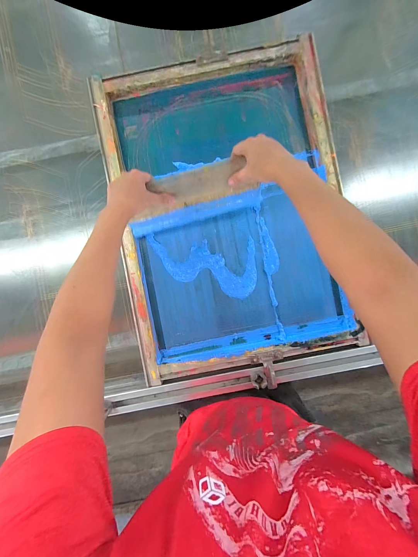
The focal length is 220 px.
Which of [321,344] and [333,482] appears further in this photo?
[321,344]

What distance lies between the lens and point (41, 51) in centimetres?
58.9

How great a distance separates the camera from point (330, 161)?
0.558 m

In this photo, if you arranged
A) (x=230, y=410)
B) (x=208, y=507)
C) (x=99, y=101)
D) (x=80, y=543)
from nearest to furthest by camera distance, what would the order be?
1. (x=80, y=543)
2. (x=208, y=507)
3. (x=230, y=410)
4. (x=99, y=101)

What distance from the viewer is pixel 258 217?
0.587m

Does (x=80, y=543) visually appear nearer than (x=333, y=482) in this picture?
Yes

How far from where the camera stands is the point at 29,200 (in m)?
0.589

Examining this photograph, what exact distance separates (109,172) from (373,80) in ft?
2.358

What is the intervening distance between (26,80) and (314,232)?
827 mm

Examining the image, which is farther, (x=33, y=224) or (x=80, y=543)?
(x=33, y=224)

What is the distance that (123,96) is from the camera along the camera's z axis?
573 millimetres

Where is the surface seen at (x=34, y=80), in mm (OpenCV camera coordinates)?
(-466, -527, 585)

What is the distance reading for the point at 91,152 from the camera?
59.1cm

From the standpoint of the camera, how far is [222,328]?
0.591m

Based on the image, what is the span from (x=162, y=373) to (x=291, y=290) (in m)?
0.404

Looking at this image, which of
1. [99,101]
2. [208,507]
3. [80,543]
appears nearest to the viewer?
[80,543]

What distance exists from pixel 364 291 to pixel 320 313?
329 mm

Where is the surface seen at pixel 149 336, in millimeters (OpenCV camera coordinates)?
(-154, 151, 570)

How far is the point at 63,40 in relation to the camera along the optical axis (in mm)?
591

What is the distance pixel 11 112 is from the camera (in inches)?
23.33

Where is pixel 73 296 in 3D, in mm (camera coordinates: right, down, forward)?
(-187, 24, 302)

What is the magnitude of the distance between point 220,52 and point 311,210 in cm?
52.4

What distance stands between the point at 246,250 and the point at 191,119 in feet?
1.243
